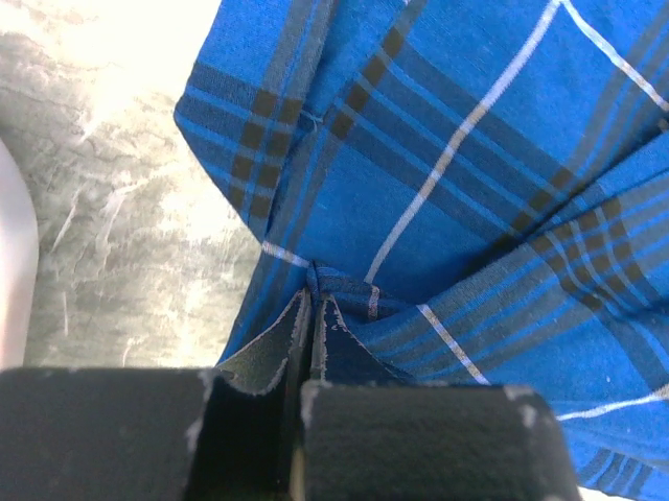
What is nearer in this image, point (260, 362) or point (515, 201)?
point (260, 362)

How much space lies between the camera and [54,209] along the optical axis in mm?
149

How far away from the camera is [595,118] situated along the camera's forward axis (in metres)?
0.158

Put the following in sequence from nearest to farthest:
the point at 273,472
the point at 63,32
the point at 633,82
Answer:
the point at 273,472
the point at 63,32
the point at 633,82

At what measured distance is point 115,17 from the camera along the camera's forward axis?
0.426 ft

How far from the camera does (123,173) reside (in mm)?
148

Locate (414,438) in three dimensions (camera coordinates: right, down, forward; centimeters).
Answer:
(0.6, 1.4, 3.1)

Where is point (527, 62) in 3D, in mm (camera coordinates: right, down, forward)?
(71, -70, 148)

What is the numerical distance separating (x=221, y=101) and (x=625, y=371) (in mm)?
188

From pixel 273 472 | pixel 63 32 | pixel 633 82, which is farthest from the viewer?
pixel 633 82

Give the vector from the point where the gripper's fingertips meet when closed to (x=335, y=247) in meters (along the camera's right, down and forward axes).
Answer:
(0.007, -0.020, 0.013)

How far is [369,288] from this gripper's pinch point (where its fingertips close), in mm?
29

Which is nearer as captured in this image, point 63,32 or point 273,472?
point 273,472

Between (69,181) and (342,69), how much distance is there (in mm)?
106

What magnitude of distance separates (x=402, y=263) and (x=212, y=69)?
3.96 inches

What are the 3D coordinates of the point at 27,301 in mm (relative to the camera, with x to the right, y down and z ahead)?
(-105, 16, 139)

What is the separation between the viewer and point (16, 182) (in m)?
0.127

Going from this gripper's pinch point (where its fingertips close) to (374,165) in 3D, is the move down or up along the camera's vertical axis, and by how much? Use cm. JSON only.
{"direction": "up", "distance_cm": 5.1}

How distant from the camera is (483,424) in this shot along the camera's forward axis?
31 mm

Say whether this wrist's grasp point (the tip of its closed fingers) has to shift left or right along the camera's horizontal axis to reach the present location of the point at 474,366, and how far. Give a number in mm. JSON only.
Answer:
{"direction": "right", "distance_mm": 64}

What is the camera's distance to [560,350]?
0.167 m

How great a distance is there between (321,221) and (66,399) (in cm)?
12.8

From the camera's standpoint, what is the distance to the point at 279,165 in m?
0.149

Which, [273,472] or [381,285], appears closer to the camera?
[273,472]

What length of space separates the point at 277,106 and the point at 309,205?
0.037 m

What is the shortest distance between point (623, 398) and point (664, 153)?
0.100 metres

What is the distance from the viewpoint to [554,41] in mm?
147
